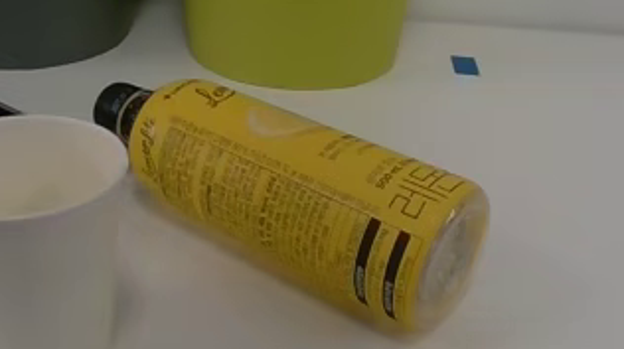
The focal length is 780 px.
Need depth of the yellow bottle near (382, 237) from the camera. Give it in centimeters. Approximately 29.0 centimeters.
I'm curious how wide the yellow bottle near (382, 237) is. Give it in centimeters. Approximately 6.4 centimeters.
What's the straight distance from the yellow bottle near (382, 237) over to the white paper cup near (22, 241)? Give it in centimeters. Approximately 12.7 centimeters.
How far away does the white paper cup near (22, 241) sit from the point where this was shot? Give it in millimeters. Approximately 234 millimeters.
